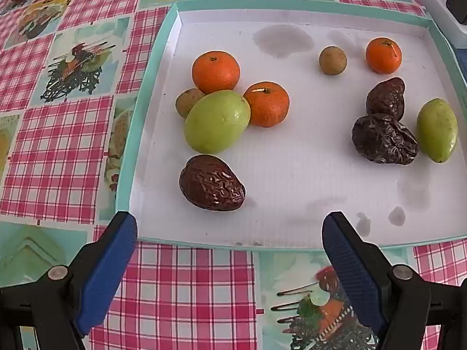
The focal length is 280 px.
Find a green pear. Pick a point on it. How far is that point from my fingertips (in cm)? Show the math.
Where the fingertips would meet: at (230, 218), depth ≈ 12.9 cm
Green pear: at (217, 120), depth ≈ 18.8 cm
Ahead = object depth − fingertip depth = 18.8 − 12.9 = 5.9 cm
Right of the fingertips ≈ -0.8 cm
Down from the fingertips ≈ -5.0 cm
Distance = √(ahead² + right² + down²) = √(5.9² + (-0.8)² + (-5.0)²) = 7.8 cm
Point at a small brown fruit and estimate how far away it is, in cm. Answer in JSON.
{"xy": [332, 60], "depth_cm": 22.7}
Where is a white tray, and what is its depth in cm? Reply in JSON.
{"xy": [301, 170], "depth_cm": 20.4}
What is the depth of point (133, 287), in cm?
17.5
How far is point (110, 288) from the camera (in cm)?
7.9
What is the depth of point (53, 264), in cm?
18.4
